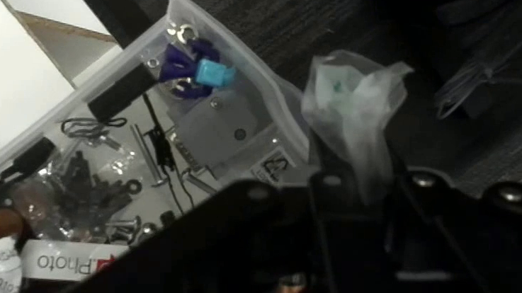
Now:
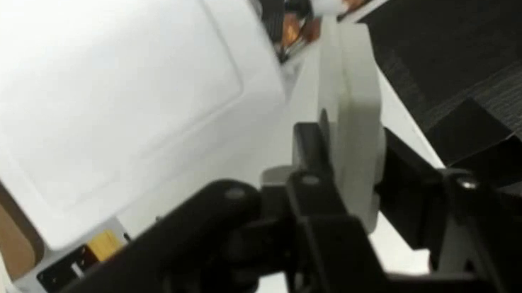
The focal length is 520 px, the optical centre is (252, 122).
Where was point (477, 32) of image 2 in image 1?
hidden
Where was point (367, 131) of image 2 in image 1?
moved
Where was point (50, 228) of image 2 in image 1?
out of view
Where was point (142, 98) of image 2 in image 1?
out of view
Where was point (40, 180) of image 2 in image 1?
out of view
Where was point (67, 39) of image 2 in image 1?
out of view
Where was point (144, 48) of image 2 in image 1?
out of view
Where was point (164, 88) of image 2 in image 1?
out of view
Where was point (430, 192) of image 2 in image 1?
on the gripper
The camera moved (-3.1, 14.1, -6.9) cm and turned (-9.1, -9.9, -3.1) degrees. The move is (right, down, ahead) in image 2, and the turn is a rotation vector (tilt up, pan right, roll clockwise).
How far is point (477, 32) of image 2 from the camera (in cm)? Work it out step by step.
Same point in image 1: hidden, so can't triangulate
Estimated depth ≈ 119.1 cm
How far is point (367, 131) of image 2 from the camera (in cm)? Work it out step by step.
Same point in image 1: it moved, so can't triangulate
Estimated depth ≈ 14.1 cm
